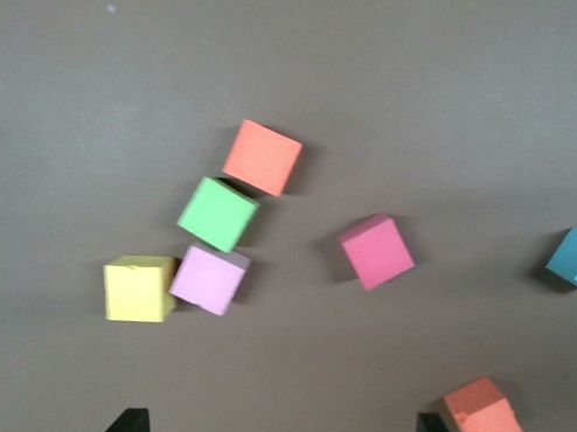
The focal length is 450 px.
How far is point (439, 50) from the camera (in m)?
0.51
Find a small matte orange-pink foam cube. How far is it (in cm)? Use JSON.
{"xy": [480, 409], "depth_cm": 54.6}
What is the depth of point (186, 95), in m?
0.51
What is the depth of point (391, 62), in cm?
50.6
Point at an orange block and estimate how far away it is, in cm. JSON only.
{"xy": [263, 155], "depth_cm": 46.6}
